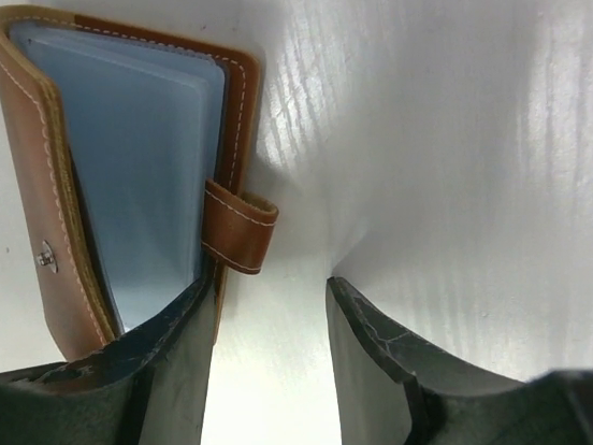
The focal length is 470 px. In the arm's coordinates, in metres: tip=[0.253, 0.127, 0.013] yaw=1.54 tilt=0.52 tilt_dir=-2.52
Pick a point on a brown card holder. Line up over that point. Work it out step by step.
Brown card holder: pixel (241, 215)
Going straight down, the gripper lands at: (278, 272)
Gap right in the image ~ -0.005 m
Gap up in the image ~ 0.029 m
Image right, in the arm's axes = (cos(yaw), sin(yaw)) = (cos(1.54), sin(1.54)) = (0.031, 1.000)
Image up, in the arm's axes = (-sin(yaw), cos(yaw)) = (-1.000, 0.031)
Move = gap right * image right + gap up * image up = -0.005 * (0.031, 1.000) + 0.029 * (-1.000, 0.031) = (-0.029, -0.004) m
Target = tip + move = (0.253, 0.127) + (-0.029, -0.004) = (0.224, 0.123) m
Length of the move = sqrt((-0.029)**2 + (-0.004)**2) = 0.029 m
Already lined up (within 0.02 m)? 0.029 >= 0.02, so no
